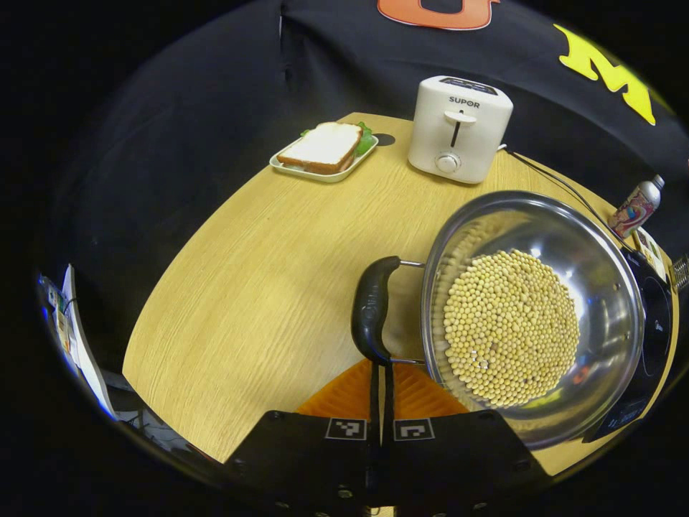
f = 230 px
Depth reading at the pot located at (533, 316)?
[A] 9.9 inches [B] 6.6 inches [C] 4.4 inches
[B] 6.6 inches
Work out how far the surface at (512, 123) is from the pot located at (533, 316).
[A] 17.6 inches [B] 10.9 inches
[A] 17.6 inches
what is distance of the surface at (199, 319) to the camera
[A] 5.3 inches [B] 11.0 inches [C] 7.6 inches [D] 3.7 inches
[C] 7.6 inches
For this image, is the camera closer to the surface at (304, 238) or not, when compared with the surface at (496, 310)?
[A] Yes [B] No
[B] No
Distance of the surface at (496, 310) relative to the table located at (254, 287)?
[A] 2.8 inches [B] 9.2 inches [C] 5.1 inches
[B] 9.2 inches
